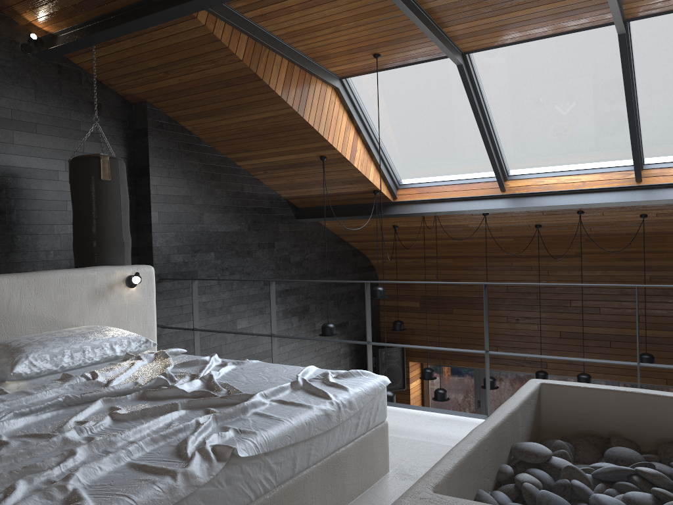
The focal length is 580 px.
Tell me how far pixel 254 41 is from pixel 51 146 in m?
1.94

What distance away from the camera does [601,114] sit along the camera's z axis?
17.7ft

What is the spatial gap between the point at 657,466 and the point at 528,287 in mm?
6426

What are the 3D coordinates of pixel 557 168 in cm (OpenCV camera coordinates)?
(231, -86, 608)

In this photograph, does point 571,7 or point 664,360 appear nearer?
point 571,7

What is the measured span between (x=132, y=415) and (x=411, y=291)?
748 centimetres

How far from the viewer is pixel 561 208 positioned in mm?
5981

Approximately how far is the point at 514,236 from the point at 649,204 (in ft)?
6.50

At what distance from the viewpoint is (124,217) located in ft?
15.1

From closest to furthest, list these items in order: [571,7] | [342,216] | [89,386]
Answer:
[89,386], [571,7], [342,216]

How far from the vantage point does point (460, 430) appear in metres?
3.71

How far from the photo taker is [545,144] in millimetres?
5887

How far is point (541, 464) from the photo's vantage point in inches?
82.3

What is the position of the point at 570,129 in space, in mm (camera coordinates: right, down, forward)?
(2268, -1181, 5642)

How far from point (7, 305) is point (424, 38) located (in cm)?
376

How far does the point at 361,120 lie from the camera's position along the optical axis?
6295 millimetres

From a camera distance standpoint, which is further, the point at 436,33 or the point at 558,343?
the point at 558,343

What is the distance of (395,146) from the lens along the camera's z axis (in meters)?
6.60

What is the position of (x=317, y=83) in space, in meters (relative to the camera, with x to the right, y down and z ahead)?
(-0.18, -1.63, 5.64)

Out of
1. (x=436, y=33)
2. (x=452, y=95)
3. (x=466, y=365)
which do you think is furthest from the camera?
(x=466, y=365)

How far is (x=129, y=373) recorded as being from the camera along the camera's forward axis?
2.77m

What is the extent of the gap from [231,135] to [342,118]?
117cm

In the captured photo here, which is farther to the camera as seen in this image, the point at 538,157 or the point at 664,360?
the point at 664,360
